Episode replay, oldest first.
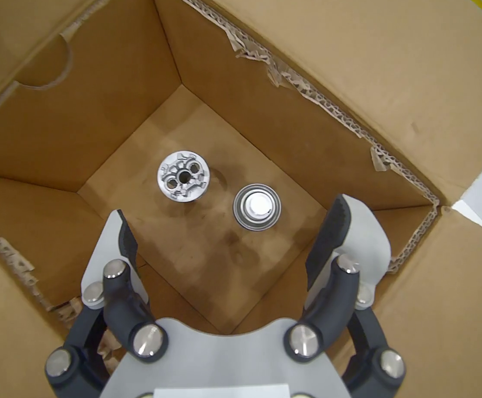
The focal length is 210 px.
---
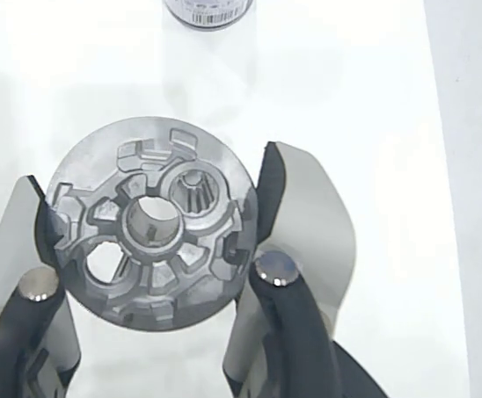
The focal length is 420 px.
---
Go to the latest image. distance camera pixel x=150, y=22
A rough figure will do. 20 centimeters.
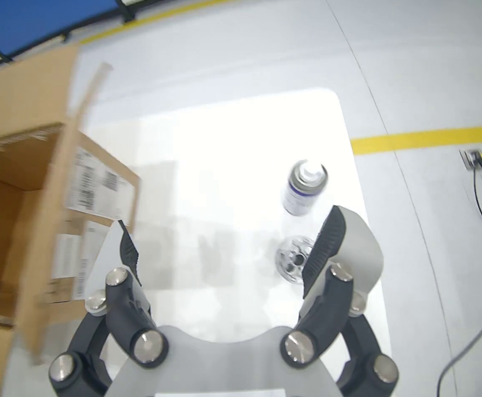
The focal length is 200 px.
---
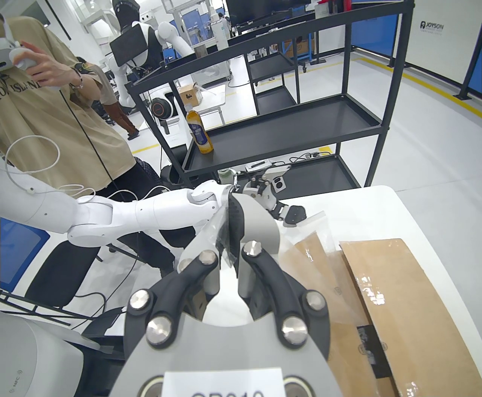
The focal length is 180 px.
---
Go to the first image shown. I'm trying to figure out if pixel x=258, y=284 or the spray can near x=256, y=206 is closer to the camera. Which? The spray can near x=256, y=206.
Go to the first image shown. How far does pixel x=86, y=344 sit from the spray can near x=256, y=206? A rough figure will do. 13 centimeters.
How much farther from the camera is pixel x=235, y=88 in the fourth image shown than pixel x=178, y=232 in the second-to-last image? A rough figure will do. 282 centimeters.
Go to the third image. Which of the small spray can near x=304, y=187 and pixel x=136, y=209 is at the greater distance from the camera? Pixel x=136, y=209.
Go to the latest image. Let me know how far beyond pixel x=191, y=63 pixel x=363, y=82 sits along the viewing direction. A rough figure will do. 180 centimeters.
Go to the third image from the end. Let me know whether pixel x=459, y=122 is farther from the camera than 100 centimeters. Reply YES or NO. NO.
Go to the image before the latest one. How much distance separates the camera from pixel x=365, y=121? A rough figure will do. 106 centimeters.
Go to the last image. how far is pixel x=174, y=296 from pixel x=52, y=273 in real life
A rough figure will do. 133 centimeters.
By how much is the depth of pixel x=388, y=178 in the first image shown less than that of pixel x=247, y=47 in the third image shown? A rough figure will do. 125 centimeters.
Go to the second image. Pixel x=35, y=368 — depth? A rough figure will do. 8 centimeters.
